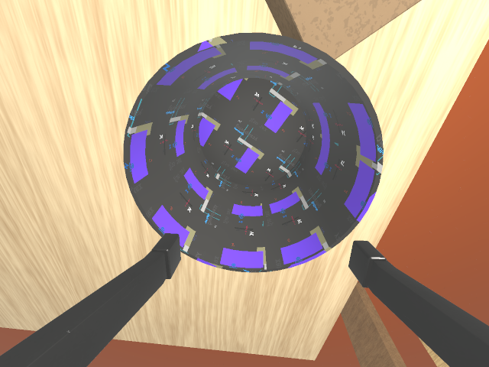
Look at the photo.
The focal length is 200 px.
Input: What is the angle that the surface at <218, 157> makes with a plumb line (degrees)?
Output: 90 degrees.
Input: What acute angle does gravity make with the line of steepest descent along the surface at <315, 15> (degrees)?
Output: 90 degrees.
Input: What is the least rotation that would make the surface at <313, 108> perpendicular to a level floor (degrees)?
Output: 6 degrees.
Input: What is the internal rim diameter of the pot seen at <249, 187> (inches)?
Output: 7 inches.
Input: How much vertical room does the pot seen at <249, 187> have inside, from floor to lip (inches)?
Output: 5 inches.
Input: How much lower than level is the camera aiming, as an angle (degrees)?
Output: 63 degrees.
